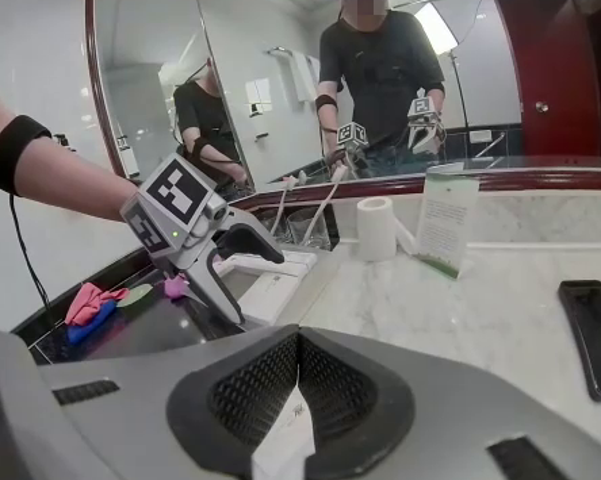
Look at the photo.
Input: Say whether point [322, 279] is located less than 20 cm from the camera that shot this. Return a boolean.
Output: False
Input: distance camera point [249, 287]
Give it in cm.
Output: Roughly 31.7 cm.
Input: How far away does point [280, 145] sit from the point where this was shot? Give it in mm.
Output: Roughly 1058 mm.
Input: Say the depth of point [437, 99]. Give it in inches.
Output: Roughly 23.4 in.
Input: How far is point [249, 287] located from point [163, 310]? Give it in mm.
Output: Roughly 248 mm.
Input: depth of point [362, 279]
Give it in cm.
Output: Roughly 33.5 cm.
